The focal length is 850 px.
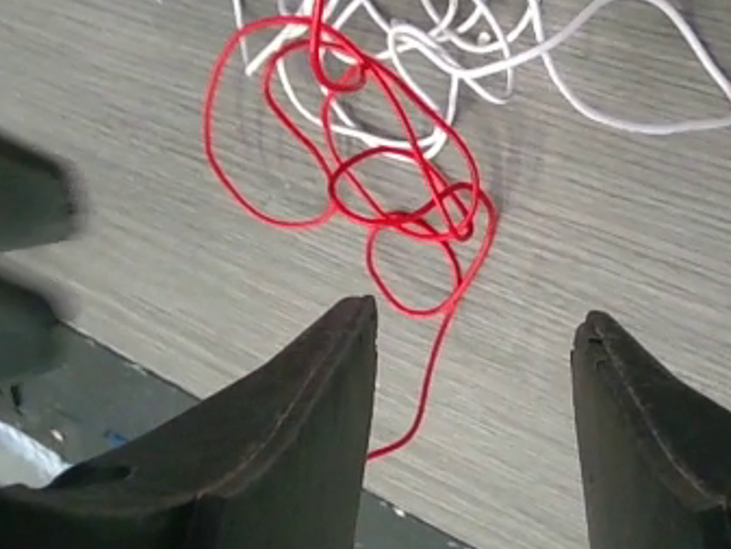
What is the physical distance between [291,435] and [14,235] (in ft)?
0.335

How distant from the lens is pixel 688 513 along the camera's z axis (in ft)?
0.203

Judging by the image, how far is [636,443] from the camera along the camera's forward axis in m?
0.085

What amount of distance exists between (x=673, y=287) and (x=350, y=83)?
101 mm

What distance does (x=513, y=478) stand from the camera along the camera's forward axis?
0.279 m

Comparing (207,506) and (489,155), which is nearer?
(207,506)

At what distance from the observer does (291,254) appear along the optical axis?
0.289m

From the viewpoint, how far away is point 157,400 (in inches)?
15.48

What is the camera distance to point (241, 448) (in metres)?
0.087

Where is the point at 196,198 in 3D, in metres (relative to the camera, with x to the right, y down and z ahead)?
(-0.058, -0.027, 0.305)

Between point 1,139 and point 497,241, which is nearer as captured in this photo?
point 1,139

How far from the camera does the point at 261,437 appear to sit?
0.294 ft

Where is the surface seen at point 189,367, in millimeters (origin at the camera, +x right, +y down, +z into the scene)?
(-71, 38, 365)

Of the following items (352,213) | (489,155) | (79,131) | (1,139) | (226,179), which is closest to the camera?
(1,139)

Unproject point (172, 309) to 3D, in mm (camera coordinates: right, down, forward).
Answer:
(-75, 13, 350)

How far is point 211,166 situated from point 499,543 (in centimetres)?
16.4

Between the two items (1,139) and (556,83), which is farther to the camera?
(556,83)

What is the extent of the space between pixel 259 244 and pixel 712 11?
0.174 metres

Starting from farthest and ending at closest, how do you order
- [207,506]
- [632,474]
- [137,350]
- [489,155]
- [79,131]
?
[137,350] → [79,131] → [489,155] → [632,474] → [207,506]

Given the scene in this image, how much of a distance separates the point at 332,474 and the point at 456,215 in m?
0.138

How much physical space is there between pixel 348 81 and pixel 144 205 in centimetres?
12.4

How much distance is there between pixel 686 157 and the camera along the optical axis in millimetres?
186

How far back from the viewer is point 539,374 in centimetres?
24.9
